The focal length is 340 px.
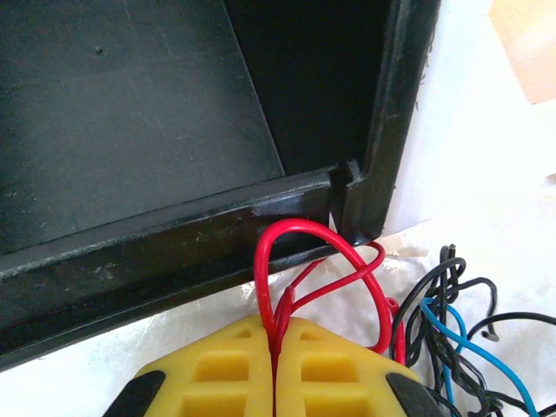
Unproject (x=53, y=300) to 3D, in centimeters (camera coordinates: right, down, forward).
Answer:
(-4.4, 1.8, 6.9)

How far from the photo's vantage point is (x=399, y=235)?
13.0 centimetres

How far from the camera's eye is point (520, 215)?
145mm

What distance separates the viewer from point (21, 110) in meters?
0.108

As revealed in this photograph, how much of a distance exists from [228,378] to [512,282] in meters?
0.125

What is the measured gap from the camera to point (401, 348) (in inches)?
4.28

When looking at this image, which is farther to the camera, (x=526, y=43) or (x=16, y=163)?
(x=526, y=43)

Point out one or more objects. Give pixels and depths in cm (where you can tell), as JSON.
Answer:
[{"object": "red wire", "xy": [304, 261]}, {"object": "black bin", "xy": [131, 130], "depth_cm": 11.4}]

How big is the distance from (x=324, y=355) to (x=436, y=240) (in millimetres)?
84

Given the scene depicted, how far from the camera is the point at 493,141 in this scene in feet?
0.489

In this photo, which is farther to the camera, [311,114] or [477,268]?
[477,268]

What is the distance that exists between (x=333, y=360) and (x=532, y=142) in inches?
5.81

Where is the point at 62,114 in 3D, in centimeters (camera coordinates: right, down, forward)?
(-6.8, -3.2, 11.0)

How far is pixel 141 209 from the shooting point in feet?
0.359

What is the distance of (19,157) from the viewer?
10.5cm

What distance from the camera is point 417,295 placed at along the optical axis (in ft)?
0.381

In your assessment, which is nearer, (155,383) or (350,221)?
(155,383)

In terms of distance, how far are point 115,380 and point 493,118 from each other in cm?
18.0
